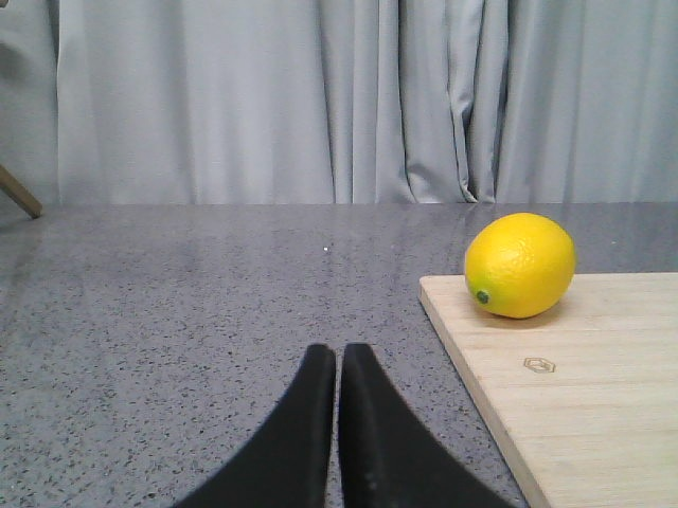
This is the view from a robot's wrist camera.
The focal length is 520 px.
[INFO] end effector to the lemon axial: 203 mm
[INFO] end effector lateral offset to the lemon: 117 mm right
